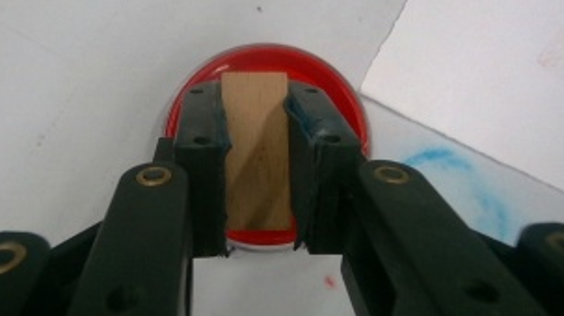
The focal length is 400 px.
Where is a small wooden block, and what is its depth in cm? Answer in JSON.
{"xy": [252, 90], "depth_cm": 9.9}
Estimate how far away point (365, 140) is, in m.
0.148
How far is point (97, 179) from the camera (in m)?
0.165
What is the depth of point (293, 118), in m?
0.094
